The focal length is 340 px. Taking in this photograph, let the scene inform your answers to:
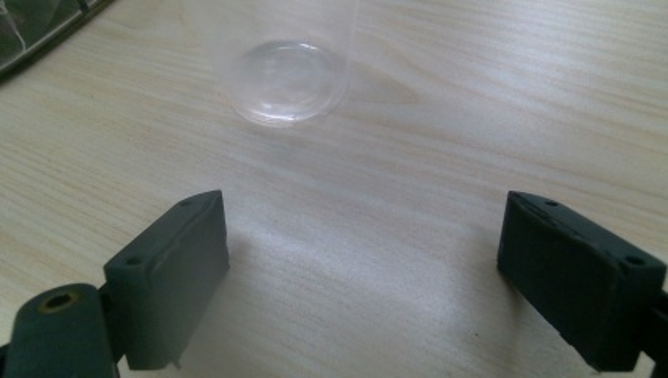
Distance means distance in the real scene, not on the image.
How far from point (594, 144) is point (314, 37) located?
4.69 inches

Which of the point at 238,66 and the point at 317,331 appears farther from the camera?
the point at 238,66

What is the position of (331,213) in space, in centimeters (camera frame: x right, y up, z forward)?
(-0.1, -0.8, 11.3)

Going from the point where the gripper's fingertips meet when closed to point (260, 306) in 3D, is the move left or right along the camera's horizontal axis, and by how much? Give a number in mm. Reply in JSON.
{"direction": "left", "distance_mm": 30}

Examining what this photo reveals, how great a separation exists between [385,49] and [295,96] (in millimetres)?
48

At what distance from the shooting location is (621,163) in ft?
0.402

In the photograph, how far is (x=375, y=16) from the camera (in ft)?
0.528

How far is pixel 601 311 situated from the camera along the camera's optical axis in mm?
61

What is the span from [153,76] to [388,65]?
0.324ft

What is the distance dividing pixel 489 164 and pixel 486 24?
7.8 cm

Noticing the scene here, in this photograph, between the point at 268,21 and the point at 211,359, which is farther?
the point at 268,21

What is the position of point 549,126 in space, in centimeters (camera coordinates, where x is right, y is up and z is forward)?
(8.2, 2.4, 13.0)

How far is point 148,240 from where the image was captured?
65 millimetres

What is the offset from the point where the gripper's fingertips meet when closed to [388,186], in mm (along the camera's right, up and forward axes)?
(10, 7, 5)

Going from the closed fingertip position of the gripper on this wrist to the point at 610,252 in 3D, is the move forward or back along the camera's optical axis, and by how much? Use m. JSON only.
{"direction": "back", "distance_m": 0.052}

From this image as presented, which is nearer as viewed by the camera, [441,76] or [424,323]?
[424,323]

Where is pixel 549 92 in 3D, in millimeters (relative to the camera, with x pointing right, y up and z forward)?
(88, 39, 139)

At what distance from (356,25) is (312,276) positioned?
117 millimetres

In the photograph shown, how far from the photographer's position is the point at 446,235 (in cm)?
10.9

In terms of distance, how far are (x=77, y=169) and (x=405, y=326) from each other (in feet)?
0.403

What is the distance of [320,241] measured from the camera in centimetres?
10.8

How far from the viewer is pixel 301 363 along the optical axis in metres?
0.092

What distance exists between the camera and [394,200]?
115 mm

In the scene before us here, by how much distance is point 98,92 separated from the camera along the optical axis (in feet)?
0.454

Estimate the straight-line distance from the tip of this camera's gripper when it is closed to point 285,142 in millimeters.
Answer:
38
